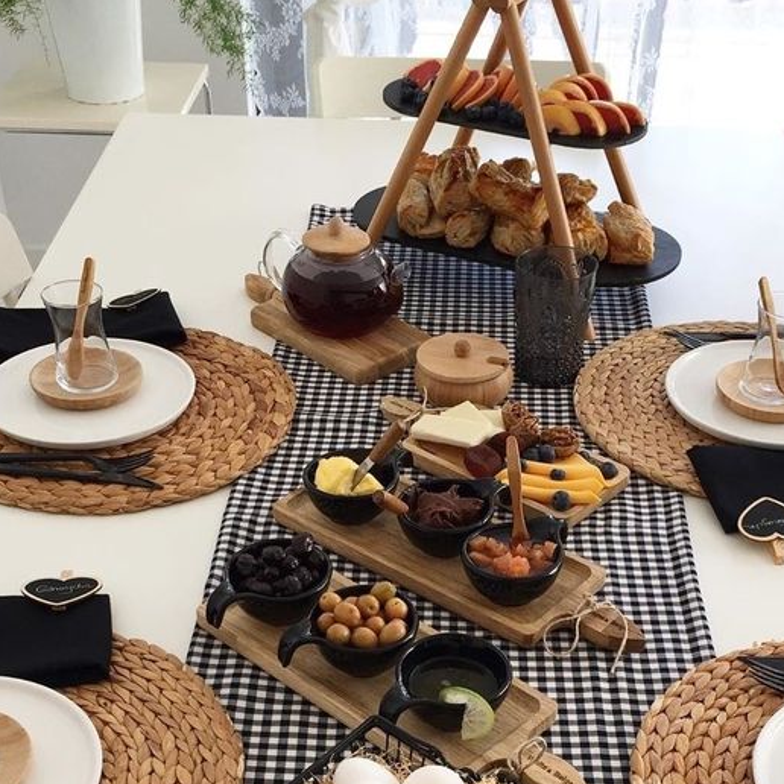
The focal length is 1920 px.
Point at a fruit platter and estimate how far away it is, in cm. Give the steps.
Location: (505, 114)
Edges: (386, 87), (644, 120)
Size in pixels = √((644 − 386)² + (120 − 87)²) = 260 px
Actual size ≈ 30.2 cm
Depth = focal length × actual size ÷ size in pixels = 1920 × 30.2 ÷ 260 = 223.0 cm
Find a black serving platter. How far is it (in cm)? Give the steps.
Location: (506, 263)
Edges: (354, 221), (673, 269)
Size in pixels = √((673 − 354)² + (269 − 221)²) = 323 px
Actual size ≈ 38.0 cm
Depth = focal length × actual size ÷ size in pixels = 1920 × 38.0 ÷ 323 = 225.9 cm
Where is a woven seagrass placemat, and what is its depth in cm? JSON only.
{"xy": [178, 450], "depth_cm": 199.2}
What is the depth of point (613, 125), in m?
2.203
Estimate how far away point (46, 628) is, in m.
1.736
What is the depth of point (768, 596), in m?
1.832
